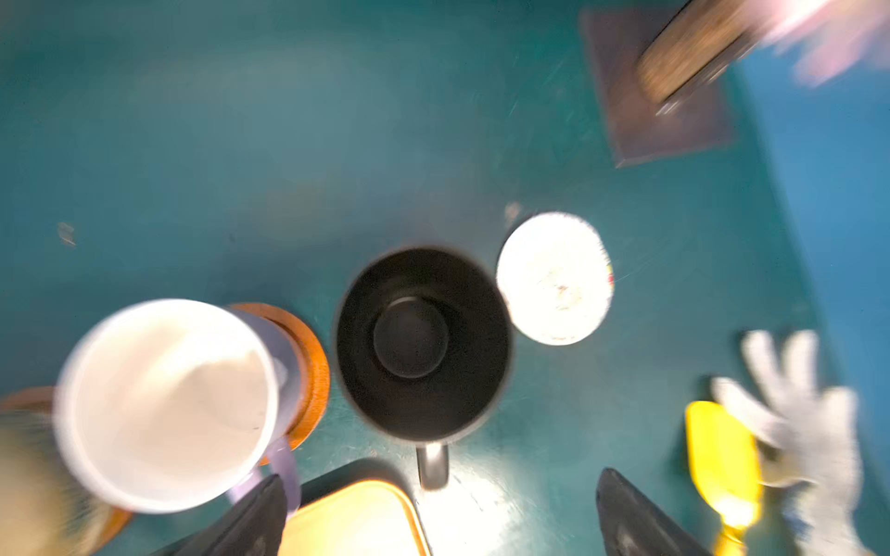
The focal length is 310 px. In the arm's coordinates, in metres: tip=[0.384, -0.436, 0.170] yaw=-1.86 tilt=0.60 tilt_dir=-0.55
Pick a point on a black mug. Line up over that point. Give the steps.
Black mug: at (422, 334)
Where the gripper would land: (409, 381)
Offset right in the image: about 0.010 m
Offset up in the image: about 0.032 m
Image right, in the arm's axes = (cos(yaw), sin(yaw)) = (cos(-1.86), sin(-1.86)) = (-0.285, -0.958)
Image up, in the arm's axes = (-sin(yaw), cos(yaw)) = (0.958, -0.285)
Move = offset right * image right + offset up * image up = 0.010 * (-0.285, -0.958) + 0.032 * (0.958, -0.285) = (0.028, -0.019) m
Goal = tip + move = (0.384, -0.436) + (0.028, -0.019) = (0.412, -0.455) m
Length of the move = sqrt(0.028^2 + (-0.019)^2) = 0.034 m
Lined up before the move (within 0.02 m)? 0.034 >= 0.02, so no
